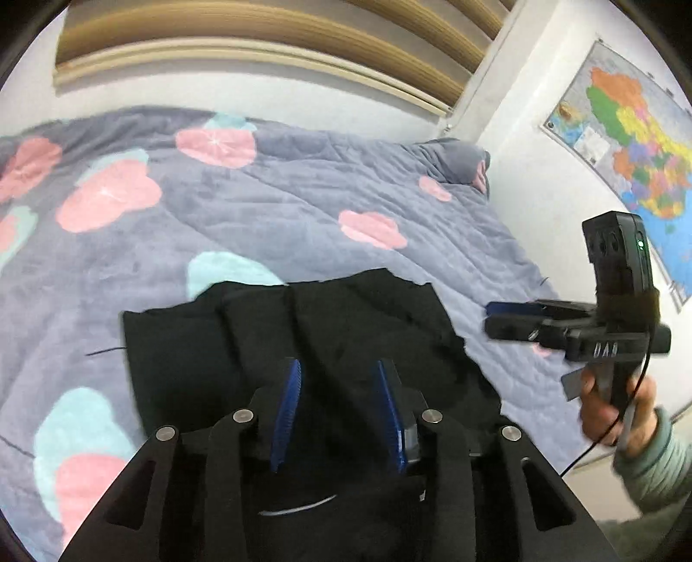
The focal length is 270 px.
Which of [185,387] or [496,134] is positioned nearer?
[185,387]

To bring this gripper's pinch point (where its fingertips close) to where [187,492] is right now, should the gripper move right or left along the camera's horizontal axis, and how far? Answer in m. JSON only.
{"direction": "left", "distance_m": 0.042}

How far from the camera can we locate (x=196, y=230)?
37.2 cm

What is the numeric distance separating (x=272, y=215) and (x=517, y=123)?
1024mm

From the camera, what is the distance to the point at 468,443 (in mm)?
64

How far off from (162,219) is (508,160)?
3.791 ft

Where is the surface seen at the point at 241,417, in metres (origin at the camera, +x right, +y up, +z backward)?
(-0.031, -0.038, -0.074)

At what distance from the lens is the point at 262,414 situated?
7.9 centimetres

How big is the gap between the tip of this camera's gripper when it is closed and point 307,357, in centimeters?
14.5

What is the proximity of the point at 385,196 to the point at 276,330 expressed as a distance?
1.637 ft

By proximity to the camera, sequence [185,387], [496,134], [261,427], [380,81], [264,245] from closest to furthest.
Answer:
[261,427] → [185,387] → [264,245] → [380,81] → [496,134]

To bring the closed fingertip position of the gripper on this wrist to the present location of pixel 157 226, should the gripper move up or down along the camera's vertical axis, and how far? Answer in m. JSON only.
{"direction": "up", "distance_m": 0.140}

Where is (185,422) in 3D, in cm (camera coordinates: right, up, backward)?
(-13.7, -11.3, -18.9)

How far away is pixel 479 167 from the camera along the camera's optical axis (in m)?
0.79

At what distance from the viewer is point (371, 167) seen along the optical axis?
27.87 inches

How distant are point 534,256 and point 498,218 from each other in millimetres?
226

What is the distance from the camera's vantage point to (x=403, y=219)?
2.004ft

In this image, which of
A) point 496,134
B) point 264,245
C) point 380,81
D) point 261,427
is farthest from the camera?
point 496,134

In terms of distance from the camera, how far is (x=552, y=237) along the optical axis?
754 millimetres

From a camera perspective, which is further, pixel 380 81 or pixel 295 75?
pixel 380 81

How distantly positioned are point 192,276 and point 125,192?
0.24 meters

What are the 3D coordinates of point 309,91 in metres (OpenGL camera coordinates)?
(-0.089, 0.590, -0.607)

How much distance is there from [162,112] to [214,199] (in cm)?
36.5

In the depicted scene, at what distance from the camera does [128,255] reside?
0.28 meters

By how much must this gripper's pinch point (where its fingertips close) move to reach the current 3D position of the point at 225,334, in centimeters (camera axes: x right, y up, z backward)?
(-12.1, -0.7, -13.1)

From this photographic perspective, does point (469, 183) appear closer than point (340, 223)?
No

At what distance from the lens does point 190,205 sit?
15.39 inches
